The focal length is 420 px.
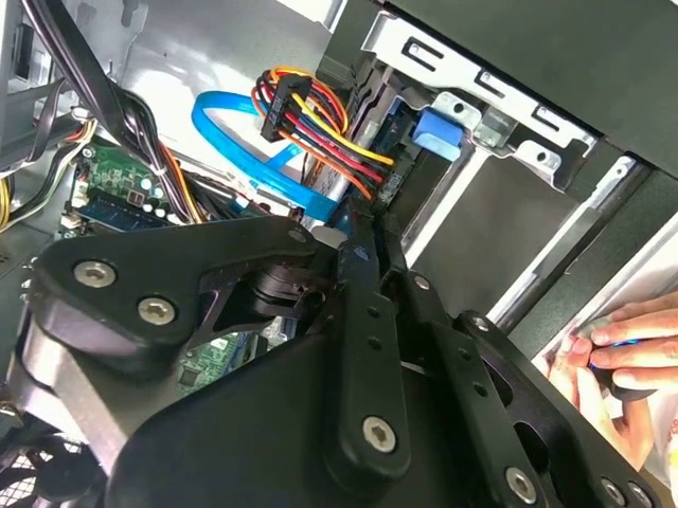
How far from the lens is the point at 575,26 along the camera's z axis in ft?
0.380

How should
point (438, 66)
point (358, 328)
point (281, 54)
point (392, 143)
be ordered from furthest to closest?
point (281, 54), point (392, 143), point (438, 66), point (358, 328)

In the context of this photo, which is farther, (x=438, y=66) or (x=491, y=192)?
(x=491, y=192)

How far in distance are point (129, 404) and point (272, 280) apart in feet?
0.163

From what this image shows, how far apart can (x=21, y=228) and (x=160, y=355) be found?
0.333 meters

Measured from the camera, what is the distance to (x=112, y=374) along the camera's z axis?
0.215ft

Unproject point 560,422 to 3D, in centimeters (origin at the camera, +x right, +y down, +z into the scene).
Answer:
(5.0, 3.8, 9.2)

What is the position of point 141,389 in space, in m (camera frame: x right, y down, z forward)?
(-0.031, 0.022, 0.066)

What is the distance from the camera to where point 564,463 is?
0.086m

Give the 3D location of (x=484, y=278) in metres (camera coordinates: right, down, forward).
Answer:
(0.074, 0.013, 0.211)

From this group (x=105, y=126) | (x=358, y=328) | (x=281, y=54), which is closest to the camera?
(x=358, y=328)

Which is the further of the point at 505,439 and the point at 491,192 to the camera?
the point at 491,192

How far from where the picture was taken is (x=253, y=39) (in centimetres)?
26.9

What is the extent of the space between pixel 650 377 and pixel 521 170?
24.2 cm

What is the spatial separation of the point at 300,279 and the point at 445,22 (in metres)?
0.081

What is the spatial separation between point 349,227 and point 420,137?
4.0 cm

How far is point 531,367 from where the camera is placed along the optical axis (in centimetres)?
10.7

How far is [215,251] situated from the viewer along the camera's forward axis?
0.089 metres

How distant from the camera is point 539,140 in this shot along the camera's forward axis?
144mm

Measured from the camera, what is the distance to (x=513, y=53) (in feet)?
0.391

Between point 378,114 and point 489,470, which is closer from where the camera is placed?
point 489,470

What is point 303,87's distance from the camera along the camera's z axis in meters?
0.148

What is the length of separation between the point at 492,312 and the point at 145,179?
241 mm
